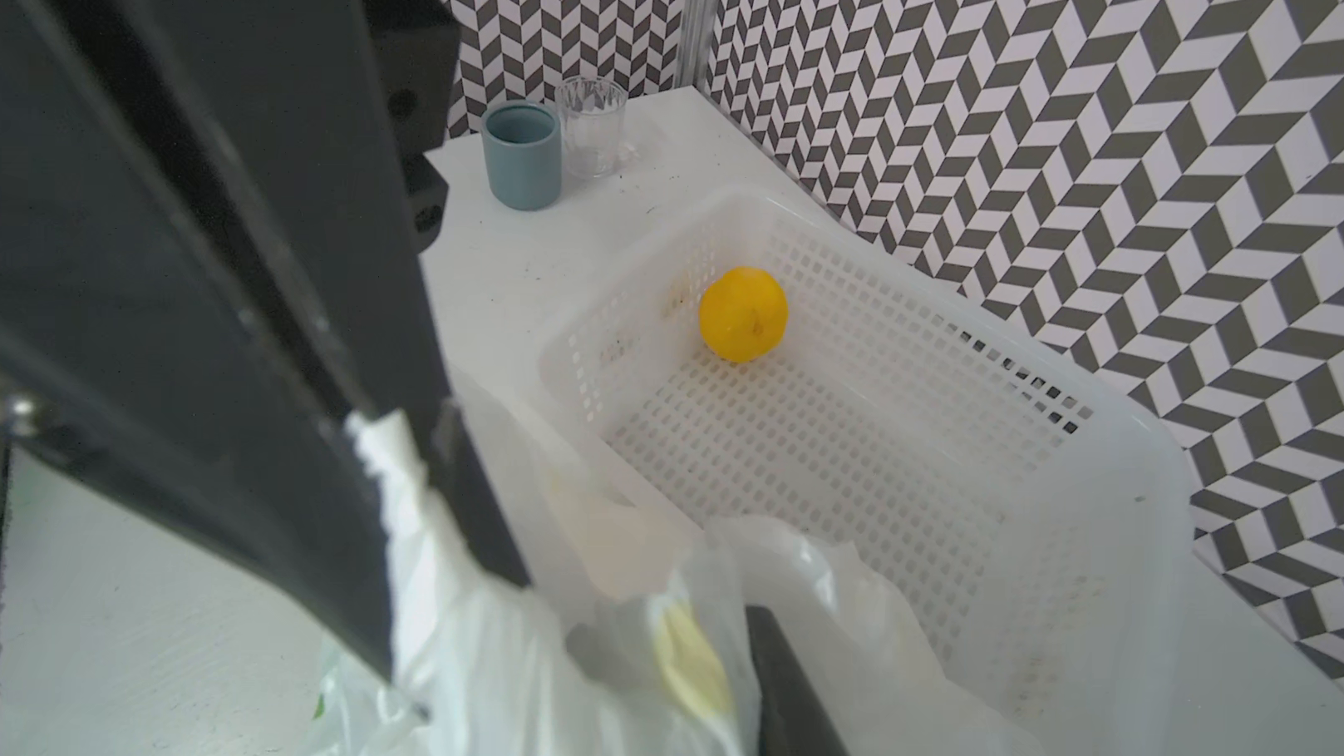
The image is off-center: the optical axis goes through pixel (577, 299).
### Write the position of the blue-grey cup relative to the camera as x, y, z, in centimeters, using the axes x right, y forward, z up.
[-9.4, 54.4, 14.9]

